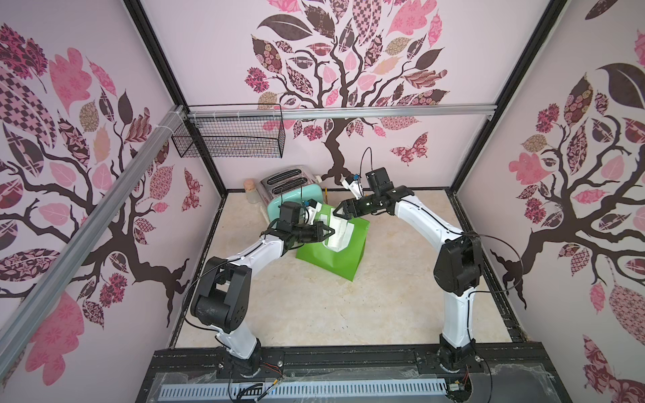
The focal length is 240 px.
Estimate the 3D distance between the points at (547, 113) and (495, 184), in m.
0.247
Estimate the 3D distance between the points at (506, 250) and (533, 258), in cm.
19.8
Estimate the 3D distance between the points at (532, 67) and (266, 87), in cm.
90.8
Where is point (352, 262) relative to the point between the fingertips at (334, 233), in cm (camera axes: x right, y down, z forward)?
6.3, 10.4, -0.9
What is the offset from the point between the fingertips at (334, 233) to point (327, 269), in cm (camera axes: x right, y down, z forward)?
-2.6, 13.7, 2.3
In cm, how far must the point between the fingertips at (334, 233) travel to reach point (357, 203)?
14.7
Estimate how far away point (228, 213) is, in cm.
114.2
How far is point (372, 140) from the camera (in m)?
1.077
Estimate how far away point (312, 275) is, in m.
0.943
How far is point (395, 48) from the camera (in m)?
0.797
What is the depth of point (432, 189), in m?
1.244
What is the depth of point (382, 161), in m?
1.173
